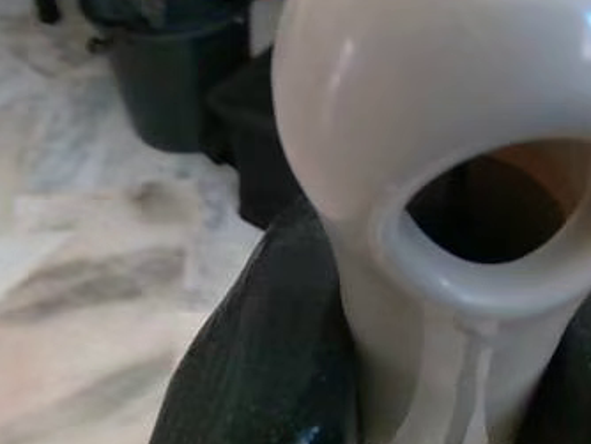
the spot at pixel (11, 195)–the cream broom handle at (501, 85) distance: 49 inches.
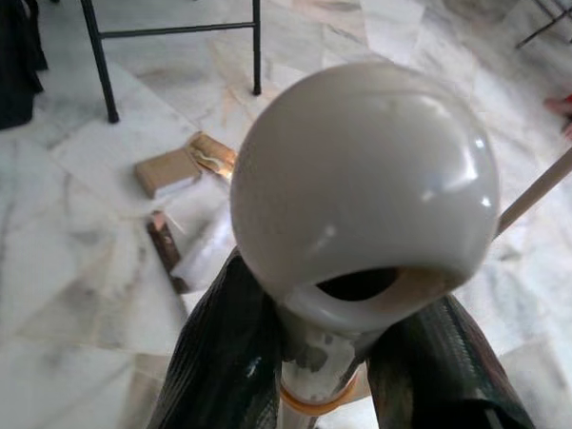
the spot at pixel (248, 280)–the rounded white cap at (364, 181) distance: 1 inch.
